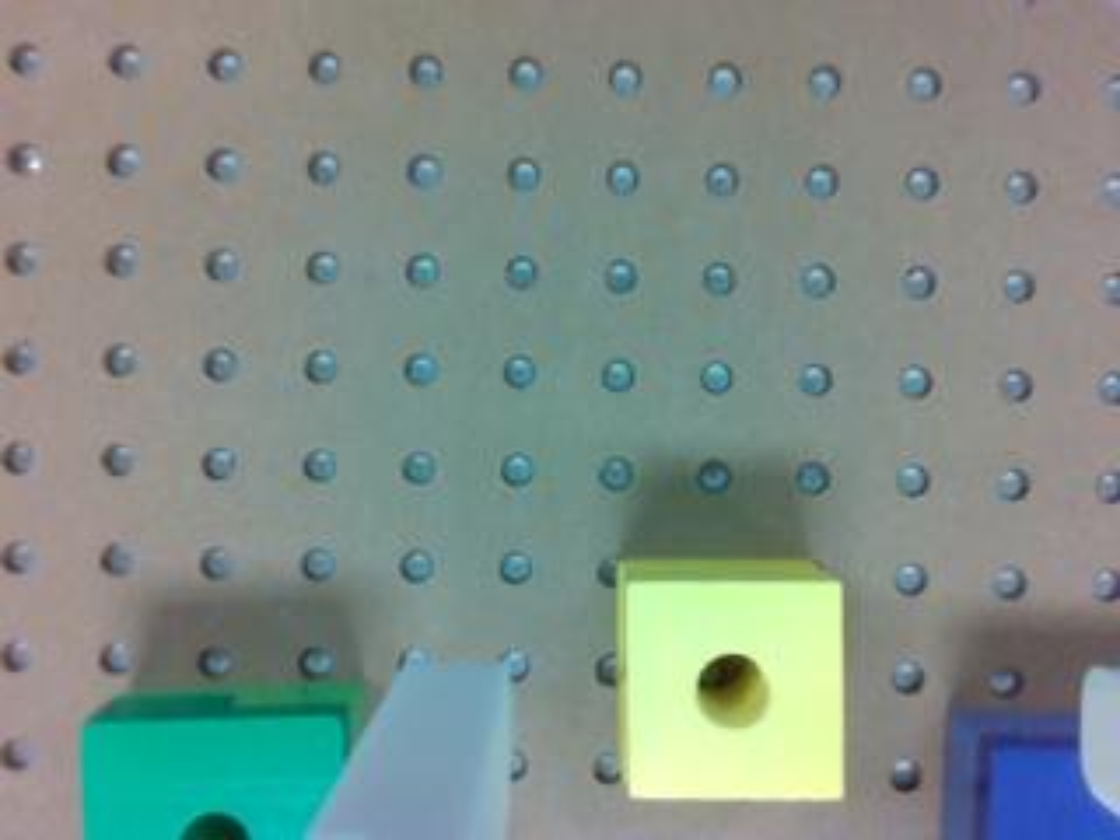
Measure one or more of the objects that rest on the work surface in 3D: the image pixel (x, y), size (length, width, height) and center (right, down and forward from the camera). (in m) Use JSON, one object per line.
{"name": "yellow block", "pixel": [729, 670], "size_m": [0.050, 0.049, 0.031], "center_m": [0.039, 0.059, 0.256]}

